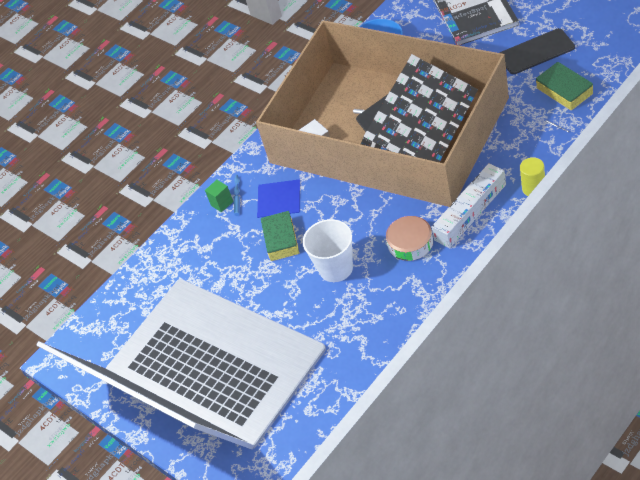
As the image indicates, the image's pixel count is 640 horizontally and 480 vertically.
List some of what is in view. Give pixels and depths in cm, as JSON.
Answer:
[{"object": "tile", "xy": [278, 198], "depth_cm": 246.3}, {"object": "sponge", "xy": [564, 85], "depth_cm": 246.8}]

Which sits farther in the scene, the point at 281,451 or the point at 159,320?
the point at 159,320

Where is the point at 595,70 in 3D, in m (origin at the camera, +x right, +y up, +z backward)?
(0.554, 0.341, -2.518)

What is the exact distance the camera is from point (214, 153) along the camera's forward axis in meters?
3.73

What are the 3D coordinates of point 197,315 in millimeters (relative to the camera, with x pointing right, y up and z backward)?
(-226, -139, -2308)

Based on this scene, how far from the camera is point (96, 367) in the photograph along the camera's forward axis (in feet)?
7.02

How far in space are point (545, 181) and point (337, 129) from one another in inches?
25.82

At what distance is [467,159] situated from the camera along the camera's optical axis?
2.38 m

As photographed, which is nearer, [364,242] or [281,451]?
[281,451]

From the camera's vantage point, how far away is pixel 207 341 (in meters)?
2.27

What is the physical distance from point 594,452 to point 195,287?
3.357 ft

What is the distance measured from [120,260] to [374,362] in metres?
1.51

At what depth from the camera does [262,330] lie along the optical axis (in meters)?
2.26

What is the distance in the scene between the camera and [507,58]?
2.58 metres

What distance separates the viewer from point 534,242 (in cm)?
202.5

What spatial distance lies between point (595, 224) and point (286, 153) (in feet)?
2.07

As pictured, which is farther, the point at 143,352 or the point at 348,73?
the point at 348,73

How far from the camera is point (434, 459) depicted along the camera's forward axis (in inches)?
81.54
